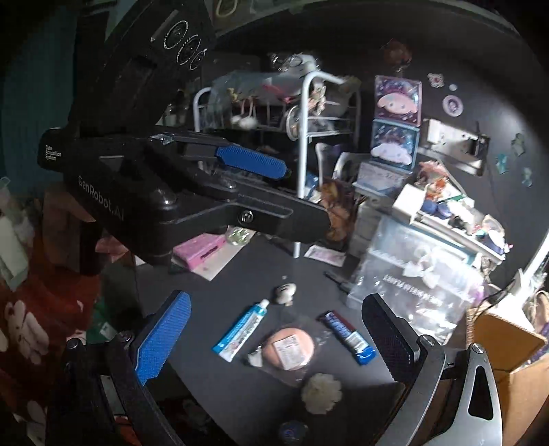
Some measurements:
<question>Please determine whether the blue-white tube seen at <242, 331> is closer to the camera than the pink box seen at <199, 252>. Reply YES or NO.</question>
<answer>YES</answer>
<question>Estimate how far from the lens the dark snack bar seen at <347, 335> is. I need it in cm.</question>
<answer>28.3 cm</answer>
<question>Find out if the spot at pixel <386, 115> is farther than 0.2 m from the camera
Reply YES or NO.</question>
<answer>YES</answer>
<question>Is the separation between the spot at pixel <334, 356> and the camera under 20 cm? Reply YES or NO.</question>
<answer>NO</answer>
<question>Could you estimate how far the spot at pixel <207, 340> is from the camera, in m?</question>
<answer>0.290 m</answer>
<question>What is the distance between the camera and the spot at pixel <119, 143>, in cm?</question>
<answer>7.0 cm</answer>
